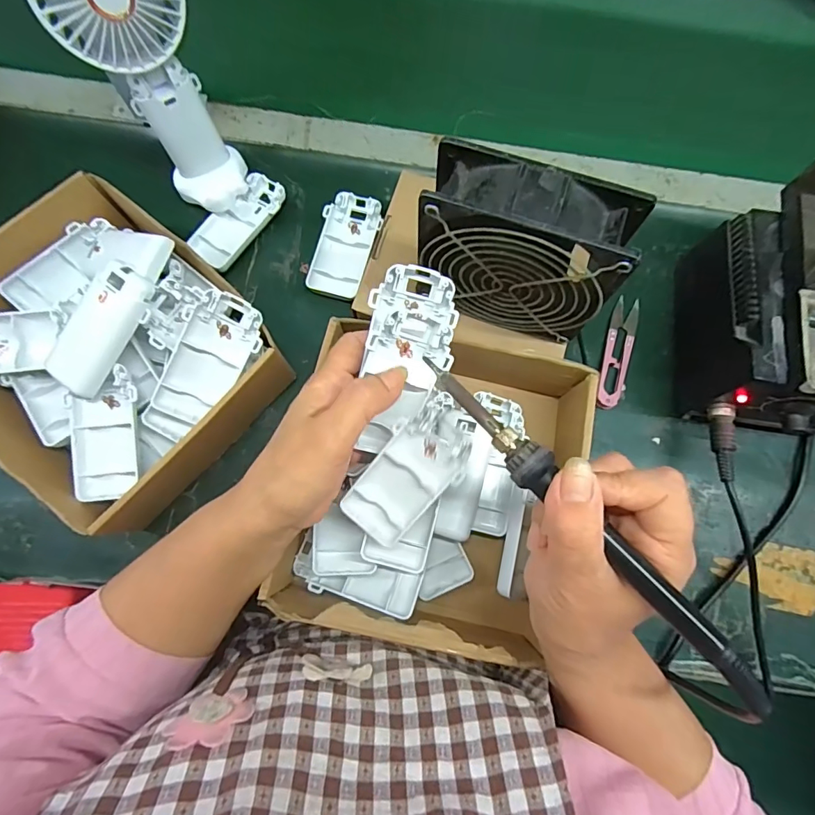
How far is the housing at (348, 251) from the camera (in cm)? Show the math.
Edges: (357, 195), (332, 296)
Physical span across the line of sight ≈ 9.2 cm
Span in pixels = √((357 - 332)² + (296 - 195)²) = 104 px
Focal length ≈ 470 px
Distance = focal length · physical span / span in pixels = 470 · 9.2 / 104 = 41.6 cm
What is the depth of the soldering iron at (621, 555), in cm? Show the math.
Edges: (428, 357), (764, 719)
Physical span across the line of sight ≈ 23.0 cm
Span in pixels = √((764 - 428)² + (719 - 357)²) = 494 px
Distance = focal length · physical span / span in pixels = 470 · 23.0 / 494 = 21.9 cm
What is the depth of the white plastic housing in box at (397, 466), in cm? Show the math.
Edges: (450, 417), (360, 528)
Physical span across the line of sight ≈ 9.1 cm
Span in pixels = √((450 - 360)² + (528 - 417)²) = 143 px
Distance = focal length · physical span / span in pixels = 470 · 9.1 / 143 = 29.9 cm
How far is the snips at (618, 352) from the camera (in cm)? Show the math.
Edges: (622, 296), (600, 407)
Physical span across the line of sight ≈ 9.7 cm
Span in pixels = √((622 - 600)² + (407 - 296)²) = 113 px
Distance = focal length · physical span / span in pixels = 470 · 9.7 / 113 = 40.3 cm
